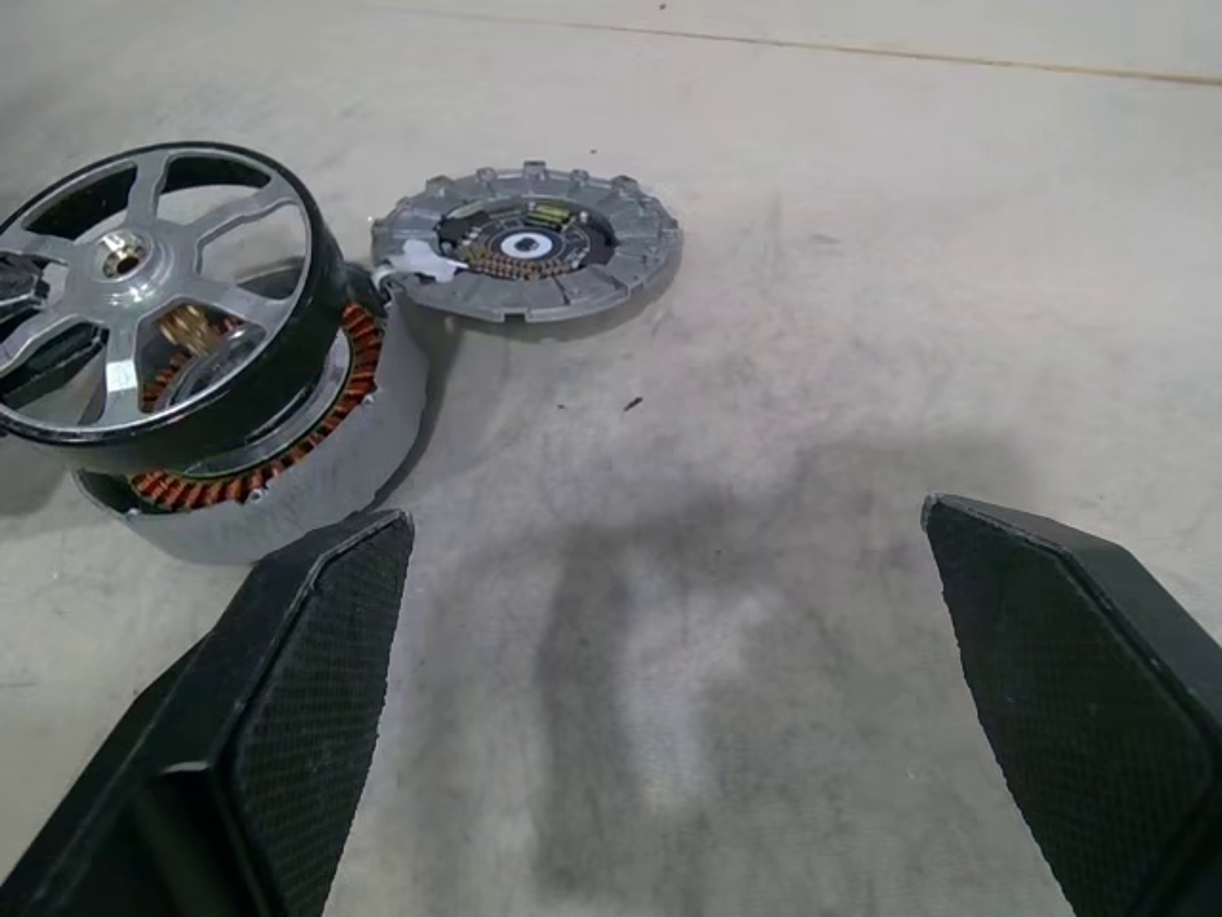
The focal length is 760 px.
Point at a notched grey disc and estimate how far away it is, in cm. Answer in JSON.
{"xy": [554, 247], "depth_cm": 21.9}
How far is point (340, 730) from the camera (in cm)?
7.5
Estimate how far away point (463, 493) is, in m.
0.18
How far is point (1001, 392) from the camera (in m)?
0.17
